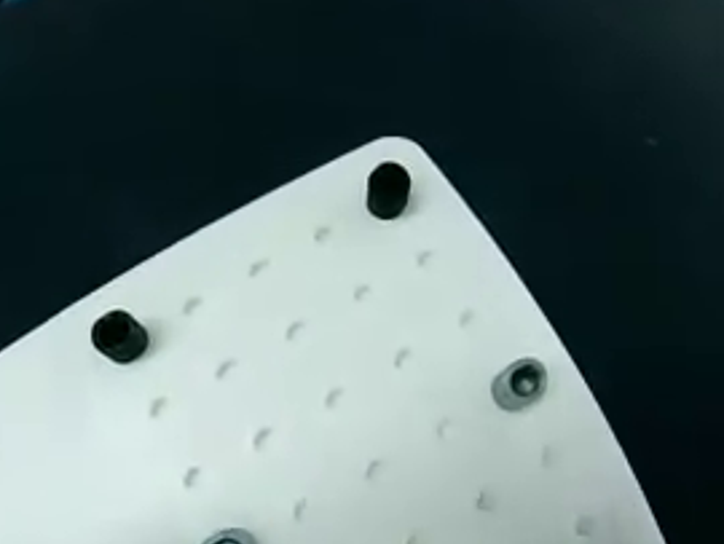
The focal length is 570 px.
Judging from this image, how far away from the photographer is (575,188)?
0.571 feet

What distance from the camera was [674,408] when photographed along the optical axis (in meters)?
0.15

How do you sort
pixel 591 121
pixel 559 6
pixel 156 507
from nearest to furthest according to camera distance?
pixel 156 507
pixel 591 121
pixel 559 6

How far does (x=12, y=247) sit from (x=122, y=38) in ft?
0.32

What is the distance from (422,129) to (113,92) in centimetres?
10.8

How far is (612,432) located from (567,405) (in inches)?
0.61

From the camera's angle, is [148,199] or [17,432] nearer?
[17,432]

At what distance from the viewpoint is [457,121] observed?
0.18 m

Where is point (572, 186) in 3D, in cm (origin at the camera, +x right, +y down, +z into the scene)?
(6.9, -3.0, 17.4)

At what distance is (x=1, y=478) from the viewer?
121mm

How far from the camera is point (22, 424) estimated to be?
5.03 inches

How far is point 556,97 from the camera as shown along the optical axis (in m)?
0.19

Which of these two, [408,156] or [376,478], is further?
[408,156]

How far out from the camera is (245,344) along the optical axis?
0.14 metres

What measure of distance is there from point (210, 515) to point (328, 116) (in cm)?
12.6

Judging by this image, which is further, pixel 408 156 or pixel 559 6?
pixel 559 6

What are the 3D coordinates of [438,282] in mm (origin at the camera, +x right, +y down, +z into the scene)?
(20, 2, 149)

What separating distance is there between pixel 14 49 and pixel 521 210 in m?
0.21

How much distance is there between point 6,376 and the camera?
0.13m

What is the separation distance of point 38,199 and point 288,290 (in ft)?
0.31

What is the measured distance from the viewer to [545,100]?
189 mm

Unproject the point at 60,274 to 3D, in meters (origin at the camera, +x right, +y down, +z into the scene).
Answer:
(-0.090, -0.002, 0.154)

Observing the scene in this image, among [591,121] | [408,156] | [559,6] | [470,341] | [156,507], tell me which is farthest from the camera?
[559,6]
